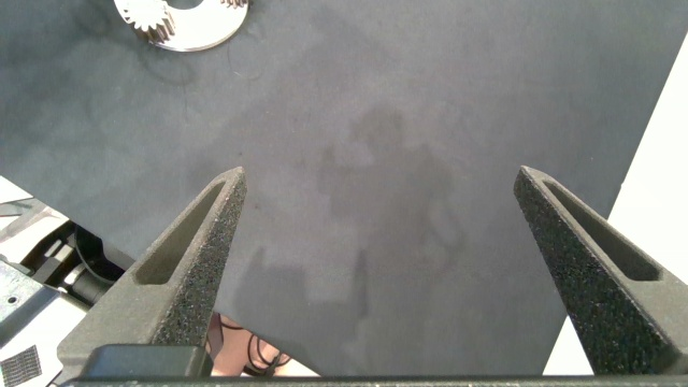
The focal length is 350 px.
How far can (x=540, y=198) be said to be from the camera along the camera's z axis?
0.109m

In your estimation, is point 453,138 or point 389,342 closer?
point 389,342

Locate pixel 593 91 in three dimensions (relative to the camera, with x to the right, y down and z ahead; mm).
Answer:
(325, -136, 458)

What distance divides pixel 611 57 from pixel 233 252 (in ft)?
1.793

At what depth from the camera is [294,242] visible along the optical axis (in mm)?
363

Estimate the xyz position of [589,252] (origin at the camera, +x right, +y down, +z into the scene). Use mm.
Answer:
(59, 14, 85)

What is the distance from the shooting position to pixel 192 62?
0.374 metres

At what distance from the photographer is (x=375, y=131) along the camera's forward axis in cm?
39.7

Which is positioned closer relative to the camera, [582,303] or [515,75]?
[582,303]

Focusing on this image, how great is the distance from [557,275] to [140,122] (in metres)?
0.387

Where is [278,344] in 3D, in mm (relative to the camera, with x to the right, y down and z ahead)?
(-69, 150, 346)

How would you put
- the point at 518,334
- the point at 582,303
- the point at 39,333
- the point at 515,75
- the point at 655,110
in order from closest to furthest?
the point at 582,303, the point at 39,333, the point at 518,334, the point at 515,75, the point at 655,110

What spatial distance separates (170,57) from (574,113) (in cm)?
49.0

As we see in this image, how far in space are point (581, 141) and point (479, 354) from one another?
29.4 cm

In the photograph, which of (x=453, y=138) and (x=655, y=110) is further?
(x=655, y=110)

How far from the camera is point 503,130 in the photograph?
426 mm

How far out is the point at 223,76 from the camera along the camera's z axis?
0.377 metres

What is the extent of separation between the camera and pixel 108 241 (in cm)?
33.4

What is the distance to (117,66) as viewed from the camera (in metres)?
0.360

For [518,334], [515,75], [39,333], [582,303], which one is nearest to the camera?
[582,303]

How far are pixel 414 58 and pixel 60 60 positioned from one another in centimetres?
37.8

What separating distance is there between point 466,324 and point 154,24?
0.459 meters

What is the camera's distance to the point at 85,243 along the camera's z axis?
84.7 cm
